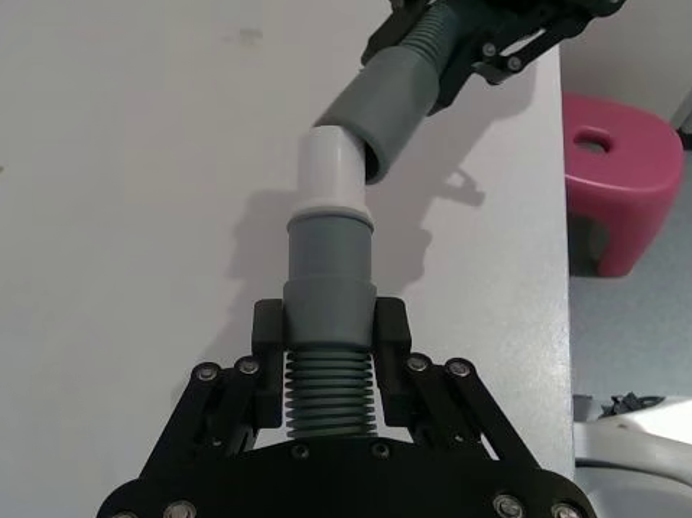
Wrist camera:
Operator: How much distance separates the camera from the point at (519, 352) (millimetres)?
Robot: Roughly 295 millimetres
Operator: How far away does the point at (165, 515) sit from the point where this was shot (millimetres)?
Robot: Roughly 103 millimetres
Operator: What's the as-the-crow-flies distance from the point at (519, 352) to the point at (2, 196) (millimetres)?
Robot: Roughly 306 millimetres
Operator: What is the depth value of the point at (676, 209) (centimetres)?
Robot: Roughly 172.8 centimetres
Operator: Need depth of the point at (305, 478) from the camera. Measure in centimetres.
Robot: Roughly 11.1 centimetres
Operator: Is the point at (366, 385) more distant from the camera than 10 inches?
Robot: No
